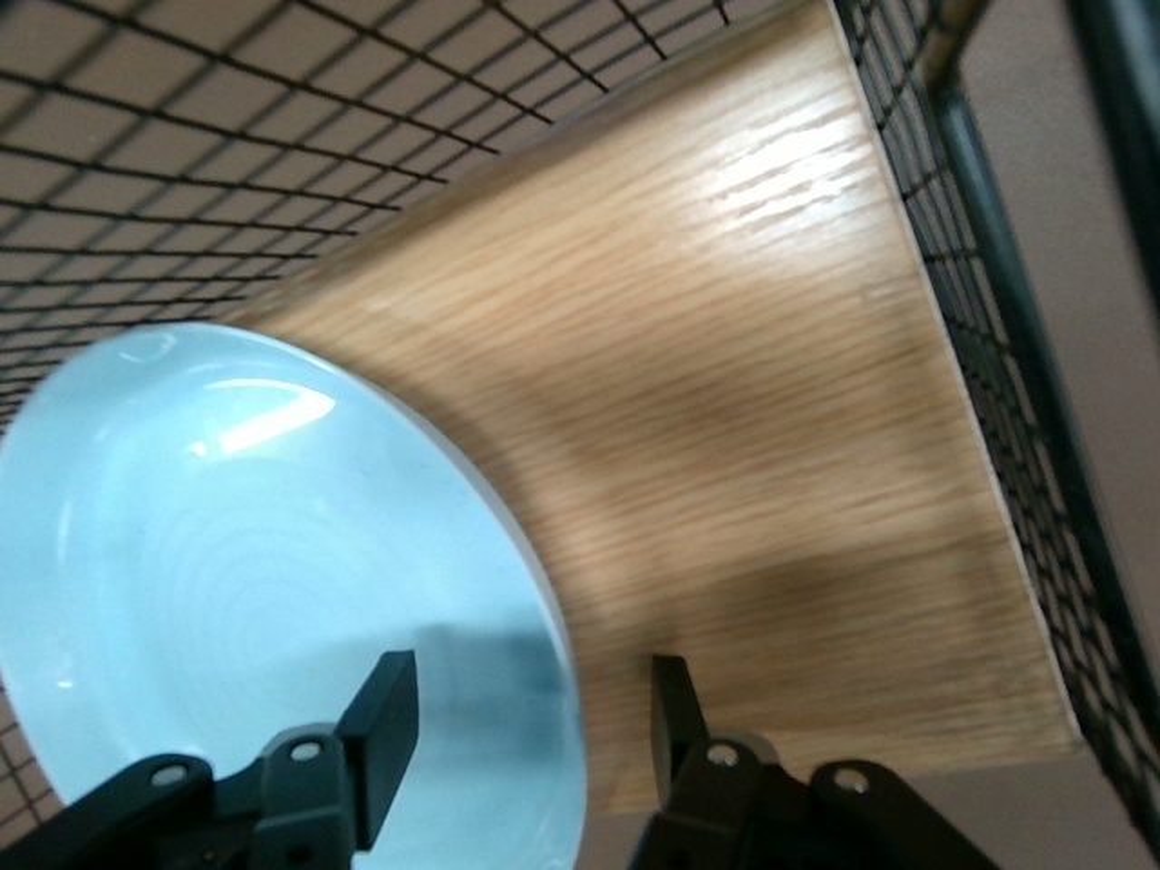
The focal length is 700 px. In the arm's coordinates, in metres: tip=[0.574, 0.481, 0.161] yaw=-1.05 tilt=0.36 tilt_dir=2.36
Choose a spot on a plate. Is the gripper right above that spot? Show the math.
Plate: pixel (236, 599)
Spot straight below the gripper: (538, 693)
Gap right in the image ≈ -0.088 m
Gap up in the image ≈ 0.011 m
Image right, in the arm's axes = (cos(yaw), sin(yaw)) = (cos(-1.05), sin(-1.05)) = (0.498, -0.867)
Image up, in the arm's axes = (-sin(yaw), cos(yaw)) = (0.867, 0.498)
Move = gap right * image right + gap up * image up = -0.088 * (0.498, -0.867) + 0.011 * (0.867, 0.498) = (-0.034, 0.082) m
Goal = tip + move = (0.574, 0.481) + (-0.034, 0.082) = (0.540, 0.563) m
Distance to move = sqrt((-0.034)^2 + 0.082^2) = 0.089 m
Lined up (within 0.02 m)? 0.089 >= 0.02, so no
